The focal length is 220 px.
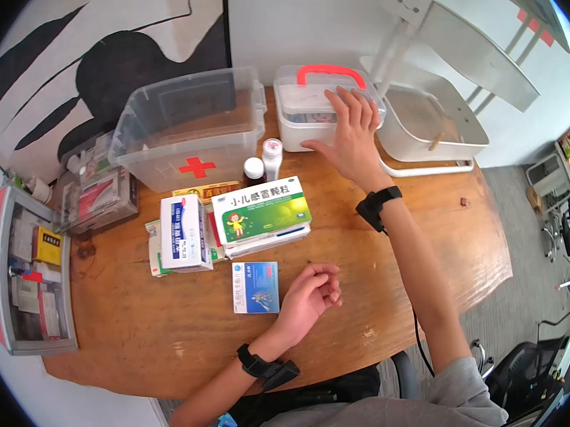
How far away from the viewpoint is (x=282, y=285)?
1.262ft

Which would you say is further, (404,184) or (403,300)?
(404,184)

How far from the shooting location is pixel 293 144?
425 mm

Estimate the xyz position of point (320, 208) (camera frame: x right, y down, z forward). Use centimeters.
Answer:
(7.0, -1.0, 42.3)

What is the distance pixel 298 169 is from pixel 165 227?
28.3 cm

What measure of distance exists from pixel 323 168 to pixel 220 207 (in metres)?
0.24

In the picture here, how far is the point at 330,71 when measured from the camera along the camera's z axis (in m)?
0.35

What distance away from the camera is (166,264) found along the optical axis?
267 mm

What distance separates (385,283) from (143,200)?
533 mm

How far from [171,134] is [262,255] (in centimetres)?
35.8

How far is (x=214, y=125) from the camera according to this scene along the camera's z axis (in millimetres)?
482

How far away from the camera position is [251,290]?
34.8 cm

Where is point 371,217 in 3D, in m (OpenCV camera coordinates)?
(0.155, 0.008, 0.372)

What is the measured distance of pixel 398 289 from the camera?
1.270 ft

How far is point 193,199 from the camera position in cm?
30.1

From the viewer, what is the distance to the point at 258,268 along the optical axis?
361 mm

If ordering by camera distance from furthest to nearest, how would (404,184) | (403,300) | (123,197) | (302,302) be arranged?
(404,184) → (403,300) → (123,197) → (302,302)

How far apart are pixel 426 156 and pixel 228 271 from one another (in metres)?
0.50

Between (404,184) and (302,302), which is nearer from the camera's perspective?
(302,302)

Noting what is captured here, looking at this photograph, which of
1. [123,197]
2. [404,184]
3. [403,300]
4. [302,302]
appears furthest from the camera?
[404,184]

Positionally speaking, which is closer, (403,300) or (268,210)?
(268,210)

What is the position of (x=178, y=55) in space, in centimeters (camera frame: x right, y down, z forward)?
(-21.4, -31.1, 31.0)

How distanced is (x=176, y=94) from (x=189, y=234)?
0.963 feet
